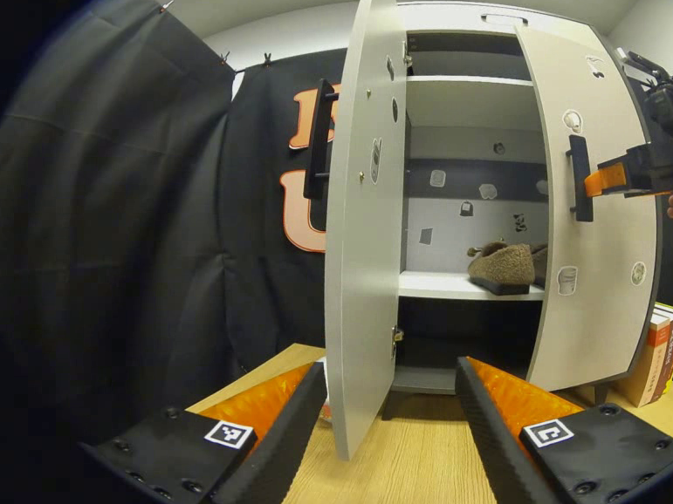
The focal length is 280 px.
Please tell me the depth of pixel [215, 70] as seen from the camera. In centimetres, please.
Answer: 86.3cm
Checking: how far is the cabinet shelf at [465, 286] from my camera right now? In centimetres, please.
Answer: 45.5cm
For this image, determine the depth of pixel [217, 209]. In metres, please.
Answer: 0.981m
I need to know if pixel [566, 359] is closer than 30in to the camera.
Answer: yes
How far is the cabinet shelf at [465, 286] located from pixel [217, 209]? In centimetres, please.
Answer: 89.4cm
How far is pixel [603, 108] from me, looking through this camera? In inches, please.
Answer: 9.8in
